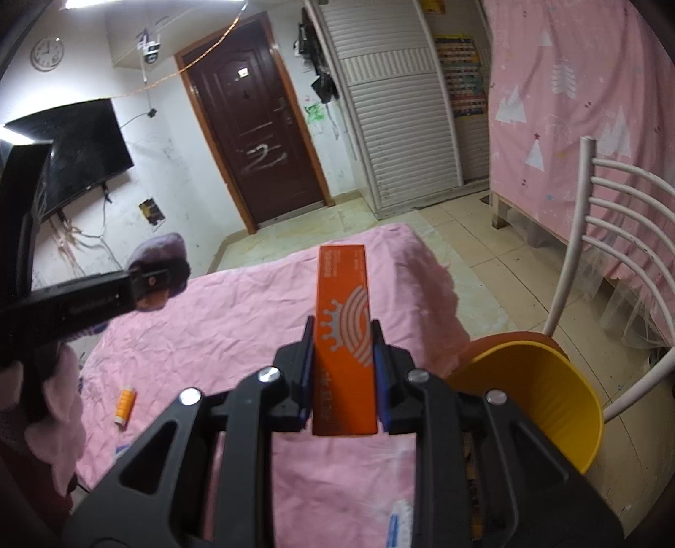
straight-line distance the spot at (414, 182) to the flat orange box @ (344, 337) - 193.1 cm
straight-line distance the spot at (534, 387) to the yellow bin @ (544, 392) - 2.1 cm
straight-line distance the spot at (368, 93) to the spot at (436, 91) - 50.8 cm
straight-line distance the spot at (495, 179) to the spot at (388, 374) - 156.7 cm
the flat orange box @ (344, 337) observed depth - 10.1 cm
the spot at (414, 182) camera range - 183.3 cm
